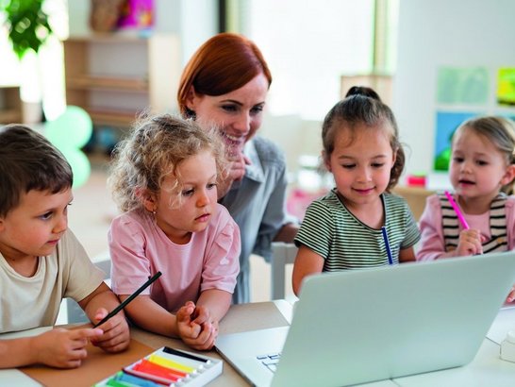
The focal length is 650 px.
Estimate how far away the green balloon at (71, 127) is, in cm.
427.7
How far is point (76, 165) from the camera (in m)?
4.332
